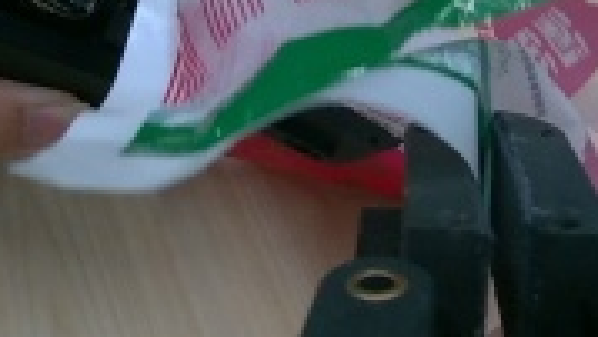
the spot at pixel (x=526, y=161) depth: 88 mm.
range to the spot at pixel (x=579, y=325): 74 mm.
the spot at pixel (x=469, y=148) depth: 94 mm.
